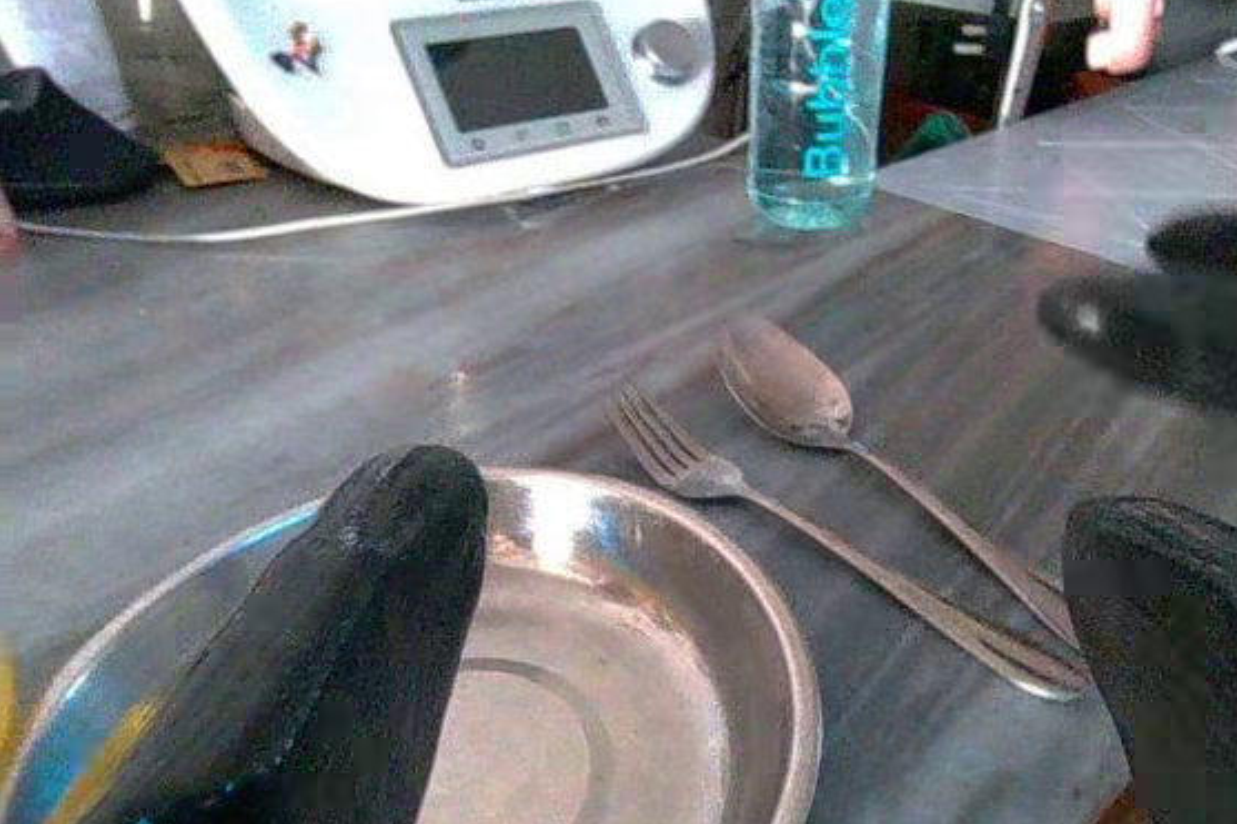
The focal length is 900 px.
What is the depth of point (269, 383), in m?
0.359
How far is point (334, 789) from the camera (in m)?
0.065
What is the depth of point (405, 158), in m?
0.465
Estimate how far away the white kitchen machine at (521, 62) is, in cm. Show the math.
Physical span ≈ 27.7 cm
Edge pixels: (218, 62), (711, 62)
Span in the image = 711 - 218 = 493 px
Distance = focal length · physical span / span in the image = 900 · 27.7 / 493 = 50.6 cm
